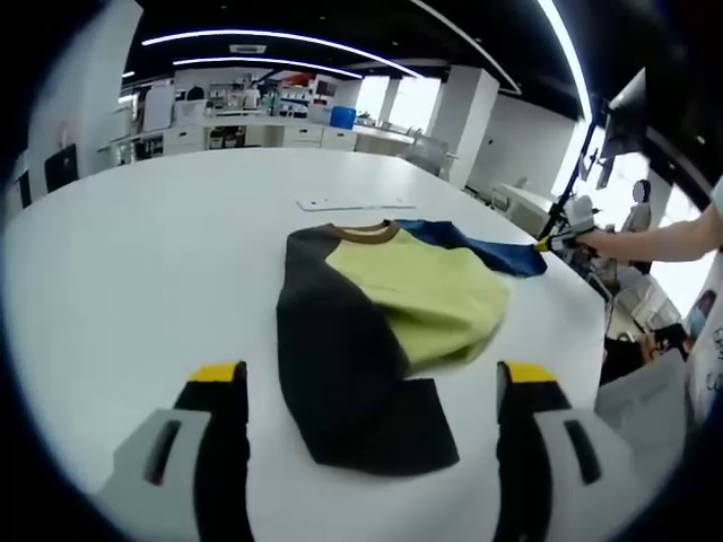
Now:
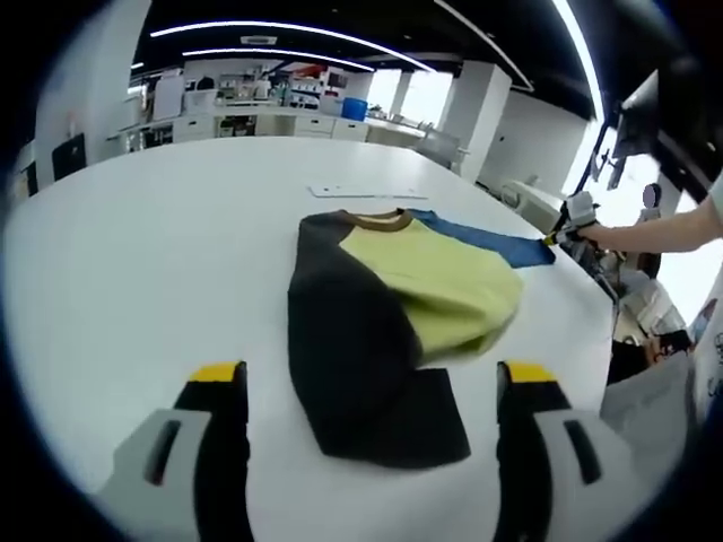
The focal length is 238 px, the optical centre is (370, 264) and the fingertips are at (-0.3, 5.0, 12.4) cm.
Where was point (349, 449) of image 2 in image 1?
[340, 458]
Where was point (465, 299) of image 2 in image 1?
[451, 311]
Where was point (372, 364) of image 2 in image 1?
[358, 377]
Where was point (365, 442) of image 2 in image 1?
[355, 451]
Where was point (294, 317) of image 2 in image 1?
[283, 333]
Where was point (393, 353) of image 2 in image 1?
[379, 366]
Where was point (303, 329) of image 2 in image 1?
[291, 344]
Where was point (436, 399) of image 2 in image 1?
[423, 408]
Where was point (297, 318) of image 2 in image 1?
[286, 334]
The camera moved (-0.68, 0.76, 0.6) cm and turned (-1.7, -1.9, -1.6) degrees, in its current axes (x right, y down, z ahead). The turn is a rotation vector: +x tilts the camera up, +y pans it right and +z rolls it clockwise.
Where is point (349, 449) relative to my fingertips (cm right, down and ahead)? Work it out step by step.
Match in image 1: (340, 458)
Lens distortion: too large to triangulate
Depth ~ 12.4 cm
Right of the camera ~ -1.5 cm
Down from the camera ~ 12.4 cm
From the fingertips = (right, down, depth) - fingertips = (-1.5, 12.4, 12.4) - (-0.3, 5.0, 12.4) = (-1.2, 7.4, 0.0) cm
Between the fingers? no
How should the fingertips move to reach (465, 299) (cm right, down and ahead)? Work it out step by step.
Match in image 1: (451, 311)
Lens distortion: small
Corrected for the turn = (451, 311) rotated by (1.7, 1.9, 1.6) degrees = (458, 307)
Shift in y = 307 - 299 = 8 px, too small to triangulate
Depth ~ 22.8 cm
Right of the camera ~ 9.7 cm
Down from the camera ~ 3.6 cm
From the fingertips = (right, down, depth) - fingertips = (9.7, 3.6, 22.8) - (-0.3, 5.0, 12.4) = (10.0, -1.4, 10.4) cm
Between the fingers? no
